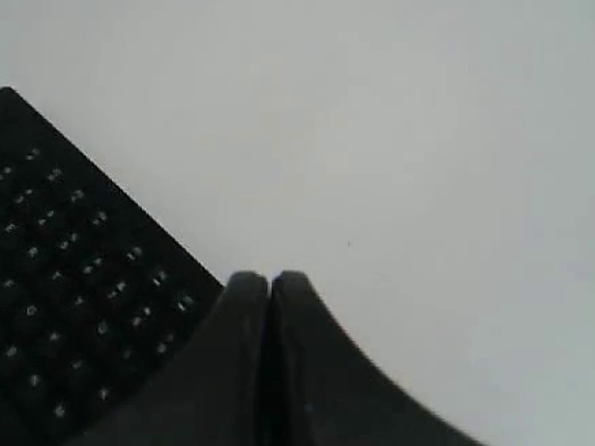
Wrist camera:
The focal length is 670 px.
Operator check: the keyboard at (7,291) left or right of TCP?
left
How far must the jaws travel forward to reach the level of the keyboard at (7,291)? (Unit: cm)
19.8
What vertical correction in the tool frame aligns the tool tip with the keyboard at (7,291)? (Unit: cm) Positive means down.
10.3
